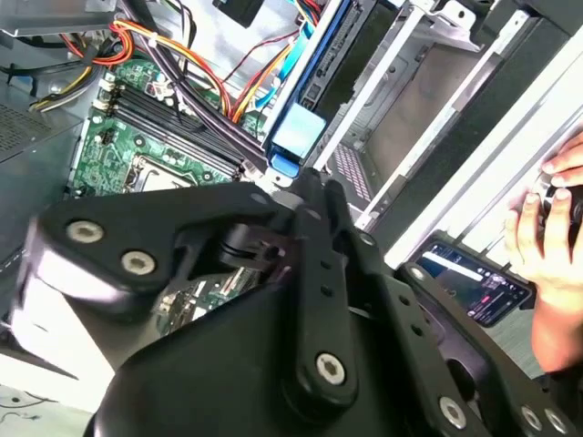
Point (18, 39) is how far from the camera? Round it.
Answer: I'd estimate 32 centimeters.
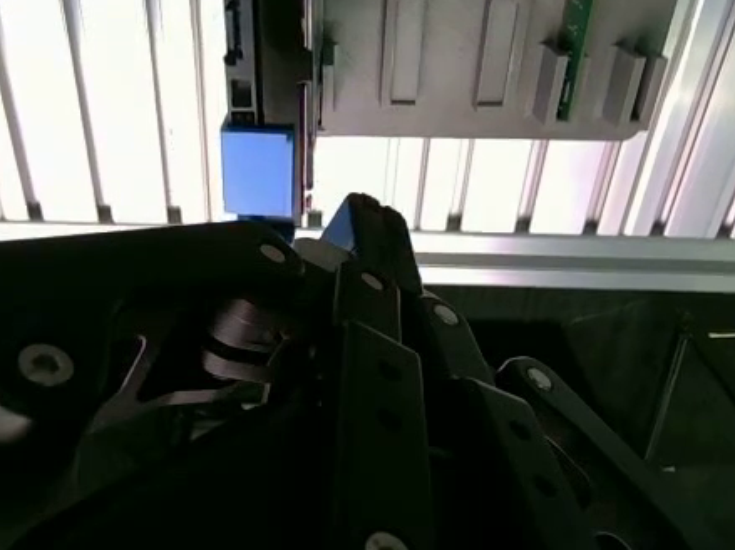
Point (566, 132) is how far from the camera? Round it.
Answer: I'd estimate 35 centimeters.
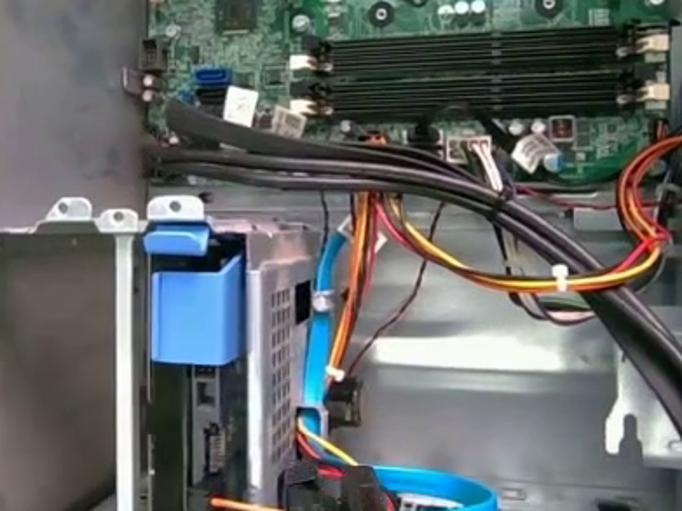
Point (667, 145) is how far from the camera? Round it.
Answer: I'd estimate 28 centimeters.
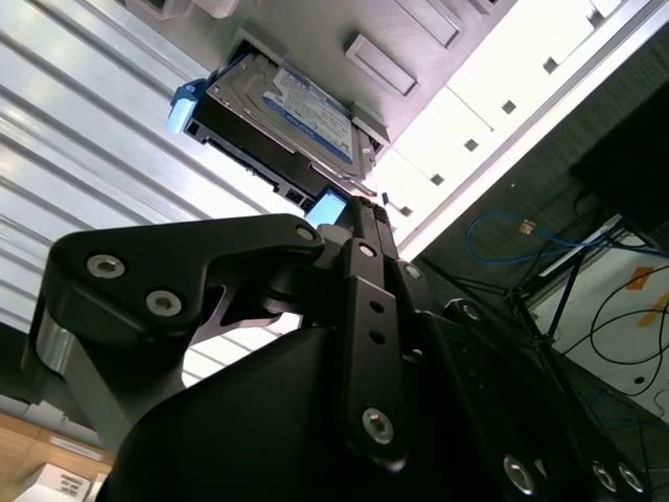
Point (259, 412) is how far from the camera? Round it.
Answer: I'd estimate 7 centimeters.
